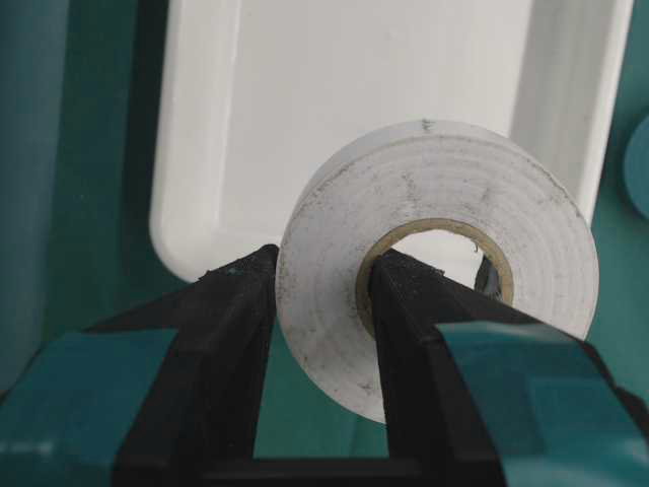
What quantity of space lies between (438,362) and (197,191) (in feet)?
0.97

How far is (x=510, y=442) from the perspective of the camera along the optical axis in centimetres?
6.9

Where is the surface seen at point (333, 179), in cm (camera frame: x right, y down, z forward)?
(0.4, -1.2, 13.5)

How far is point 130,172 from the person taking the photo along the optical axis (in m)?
0.38

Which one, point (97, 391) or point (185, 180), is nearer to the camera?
point (97, 391)

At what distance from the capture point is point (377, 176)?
0.438ft

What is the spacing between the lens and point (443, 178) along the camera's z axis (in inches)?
5.21

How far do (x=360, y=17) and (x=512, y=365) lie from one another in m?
0.30

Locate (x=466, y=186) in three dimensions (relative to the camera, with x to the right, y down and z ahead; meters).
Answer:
(0.031, -0.011, 0.132)

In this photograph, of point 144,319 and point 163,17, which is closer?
point 144,319

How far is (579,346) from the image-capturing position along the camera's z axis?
0.08 metres

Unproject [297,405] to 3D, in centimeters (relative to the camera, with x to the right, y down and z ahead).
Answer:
(-1.1, 9.9, 38.4)

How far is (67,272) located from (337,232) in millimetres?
299

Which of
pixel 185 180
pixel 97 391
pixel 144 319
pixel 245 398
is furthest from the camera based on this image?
pixel 185 180

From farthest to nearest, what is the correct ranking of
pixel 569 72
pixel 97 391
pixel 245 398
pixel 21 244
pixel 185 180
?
pixel 21 244
pixel 185 180
pixel 569 72
pixel 245 398
pixel 97 391

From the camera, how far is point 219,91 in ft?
1.20

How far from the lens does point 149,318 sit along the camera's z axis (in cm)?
10.4

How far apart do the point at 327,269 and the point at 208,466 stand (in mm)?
68

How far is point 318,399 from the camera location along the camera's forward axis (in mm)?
380

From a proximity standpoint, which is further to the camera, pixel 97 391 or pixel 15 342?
pixel 15 342

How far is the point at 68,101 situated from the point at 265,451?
24.0cm

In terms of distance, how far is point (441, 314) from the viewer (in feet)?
0.33

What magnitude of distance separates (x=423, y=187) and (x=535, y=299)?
0.04m
